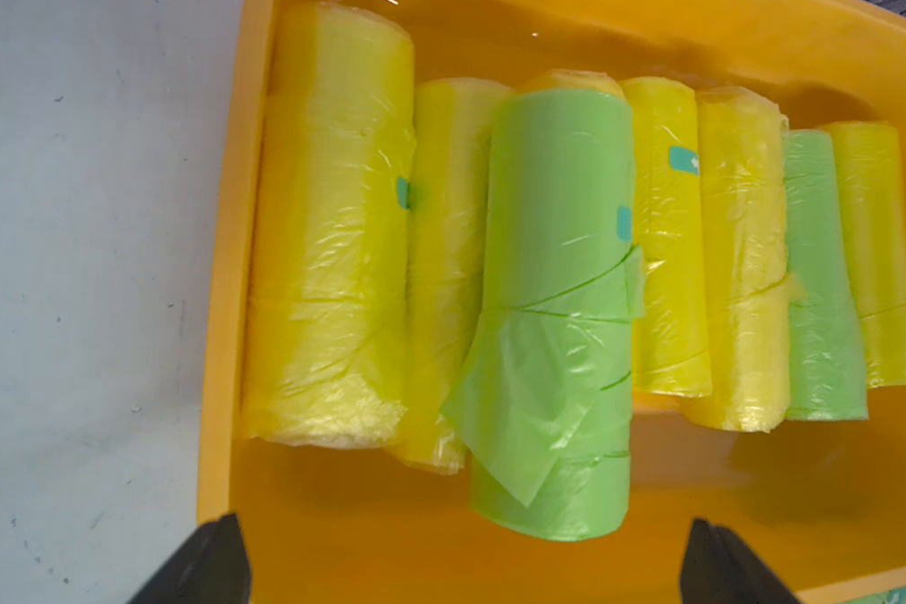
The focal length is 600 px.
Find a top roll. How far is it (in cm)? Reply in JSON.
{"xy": [558, 322], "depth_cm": 17.8}
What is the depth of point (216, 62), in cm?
23.4
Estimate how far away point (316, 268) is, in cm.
18.9
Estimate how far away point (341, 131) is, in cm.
19.7
